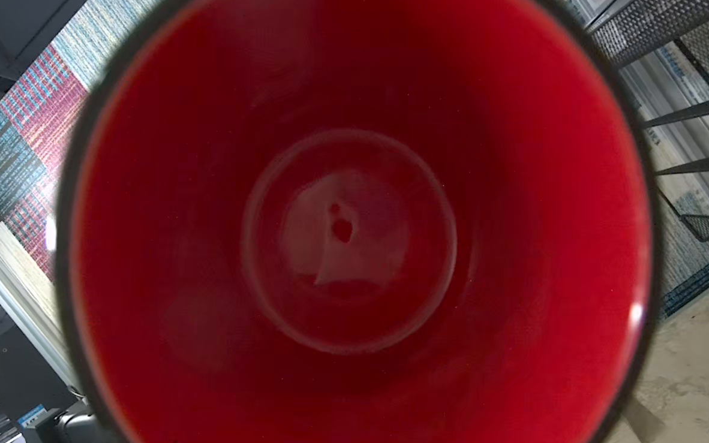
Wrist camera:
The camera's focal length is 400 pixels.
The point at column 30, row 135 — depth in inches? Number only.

27.7

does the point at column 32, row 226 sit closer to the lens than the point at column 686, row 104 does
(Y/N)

N

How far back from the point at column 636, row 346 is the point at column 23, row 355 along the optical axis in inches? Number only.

27.8

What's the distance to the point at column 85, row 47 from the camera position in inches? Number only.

27.2

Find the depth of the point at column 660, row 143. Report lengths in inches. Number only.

25.5

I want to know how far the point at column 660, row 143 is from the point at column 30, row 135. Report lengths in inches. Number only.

40.6

